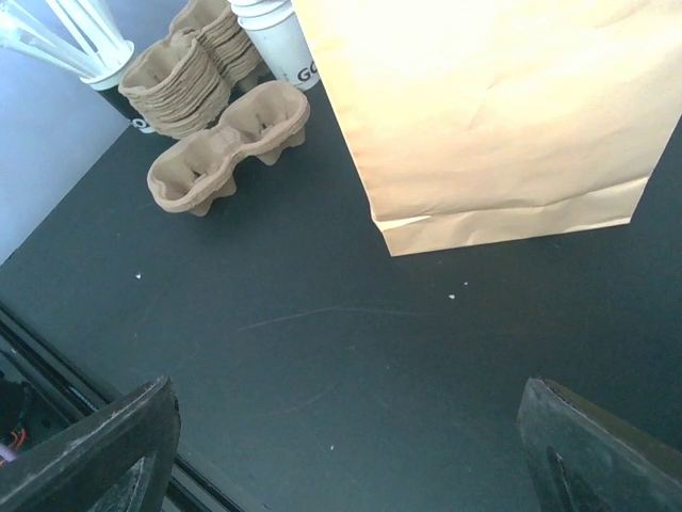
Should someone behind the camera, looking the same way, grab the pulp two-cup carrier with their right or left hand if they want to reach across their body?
Right.
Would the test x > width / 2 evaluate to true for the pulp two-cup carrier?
No.
